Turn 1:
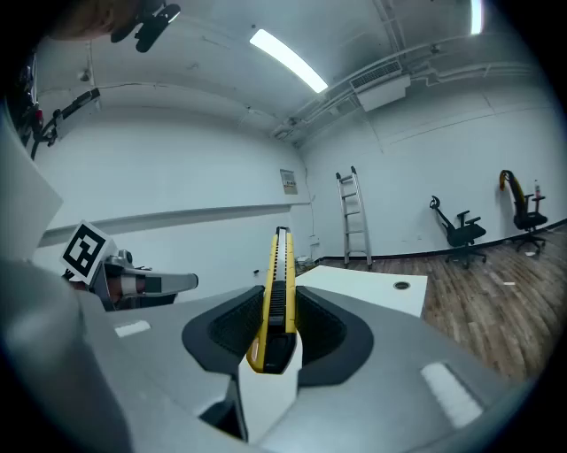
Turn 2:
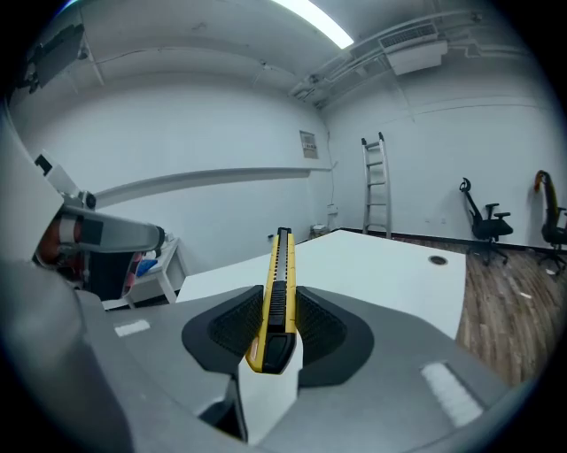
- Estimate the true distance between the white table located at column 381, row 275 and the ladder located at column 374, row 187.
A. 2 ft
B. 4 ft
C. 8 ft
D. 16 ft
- C. 8 ft
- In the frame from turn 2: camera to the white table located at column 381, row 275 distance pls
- 1 ft
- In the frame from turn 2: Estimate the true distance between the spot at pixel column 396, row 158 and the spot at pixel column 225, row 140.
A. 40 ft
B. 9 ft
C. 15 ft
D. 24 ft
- B. 9 ft
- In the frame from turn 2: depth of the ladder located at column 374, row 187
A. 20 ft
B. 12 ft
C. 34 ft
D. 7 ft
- D. 7 ft
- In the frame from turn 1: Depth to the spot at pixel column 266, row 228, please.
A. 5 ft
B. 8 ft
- B. 8 ft
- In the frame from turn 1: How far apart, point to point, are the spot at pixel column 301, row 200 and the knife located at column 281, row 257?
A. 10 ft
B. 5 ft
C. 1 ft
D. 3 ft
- A. 10 ft
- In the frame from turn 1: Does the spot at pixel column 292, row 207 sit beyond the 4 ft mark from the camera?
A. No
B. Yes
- B. Yes
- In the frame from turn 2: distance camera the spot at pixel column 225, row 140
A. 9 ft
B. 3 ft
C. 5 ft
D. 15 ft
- C. 5 ft
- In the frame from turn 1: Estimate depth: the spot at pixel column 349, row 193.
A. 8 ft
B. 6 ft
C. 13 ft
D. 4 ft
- A. 8 ft
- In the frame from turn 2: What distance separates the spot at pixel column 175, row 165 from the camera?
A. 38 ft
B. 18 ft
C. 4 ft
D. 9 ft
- C. 4 ft
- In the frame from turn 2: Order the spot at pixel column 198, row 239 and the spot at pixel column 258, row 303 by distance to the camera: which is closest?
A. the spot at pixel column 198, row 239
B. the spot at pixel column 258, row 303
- B. the spot at pixel column 258, row 303
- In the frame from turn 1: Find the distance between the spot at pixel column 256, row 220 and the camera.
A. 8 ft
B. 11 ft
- A. 8 ft
